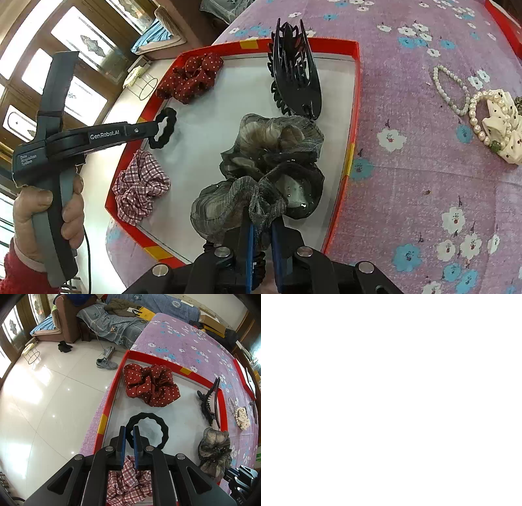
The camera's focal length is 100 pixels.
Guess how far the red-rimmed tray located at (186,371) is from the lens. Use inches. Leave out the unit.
7.0
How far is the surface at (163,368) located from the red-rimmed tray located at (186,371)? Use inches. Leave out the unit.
2.7
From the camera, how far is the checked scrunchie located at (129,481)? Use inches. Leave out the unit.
3.6
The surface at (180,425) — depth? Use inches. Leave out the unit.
6.1
